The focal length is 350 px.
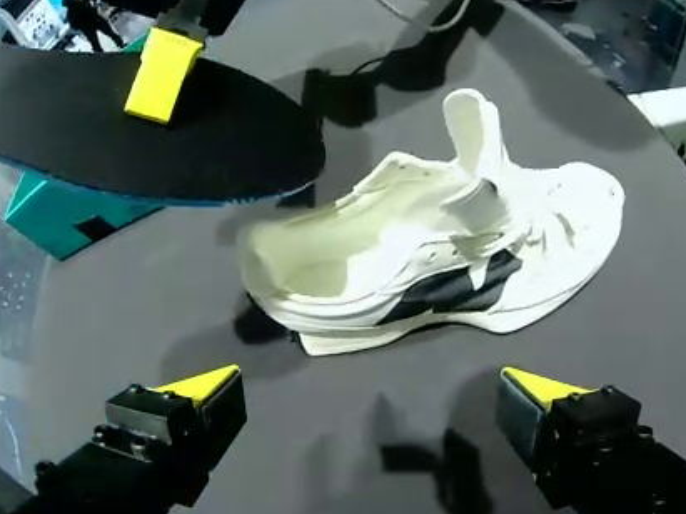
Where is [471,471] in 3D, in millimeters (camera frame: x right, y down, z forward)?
(87, 156, 208)

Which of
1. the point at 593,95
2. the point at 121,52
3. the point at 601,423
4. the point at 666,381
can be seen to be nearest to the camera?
the point at 601,423

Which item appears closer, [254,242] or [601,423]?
[601,423]

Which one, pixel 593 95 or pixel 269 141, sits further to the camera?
pixel 593 95

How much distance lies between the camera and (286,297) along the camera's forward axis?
0.212 meters

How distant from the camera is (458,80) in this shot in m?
0.392

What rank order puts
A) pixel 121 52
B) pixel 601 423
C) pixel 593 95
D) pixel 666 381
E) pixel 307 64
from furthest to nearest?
pixel 307 64 > pixel 593 95 > pixel 666 381 > pixel 121 52 > pixel 601 423

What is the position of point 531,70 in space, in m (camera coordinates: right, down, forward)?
(0.242, -0.247, 0.370)

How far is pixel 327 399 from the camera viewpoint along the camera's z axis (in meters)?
0.265

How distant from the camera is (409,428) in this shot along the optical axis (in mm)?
237

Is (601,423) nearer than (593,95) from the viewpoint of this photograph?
Yes

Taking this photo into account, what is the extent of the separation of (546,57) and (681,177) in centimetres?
25.3

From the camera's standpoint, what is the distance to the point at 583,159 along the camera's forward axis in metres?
0.292

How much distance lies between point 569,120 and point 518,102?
6.6cm

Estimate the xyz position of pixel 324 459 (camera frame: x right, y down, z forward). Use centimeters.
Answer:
(-1.8, 15.7, 24.3)

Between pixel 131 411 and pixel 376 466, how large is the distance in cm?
21.9

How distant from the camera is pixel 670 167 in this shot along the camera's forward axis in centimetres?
25.2

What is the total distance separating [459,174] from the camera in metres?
0.205

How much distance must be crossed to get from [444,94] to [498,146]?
0.304 meters

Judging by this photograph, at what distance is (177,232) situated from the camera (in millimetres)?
403

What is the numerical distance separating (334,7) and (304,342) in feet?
2.195

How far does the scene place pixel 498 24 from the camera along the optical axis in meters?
0.442

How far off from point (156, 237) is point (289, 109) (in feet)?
1.047
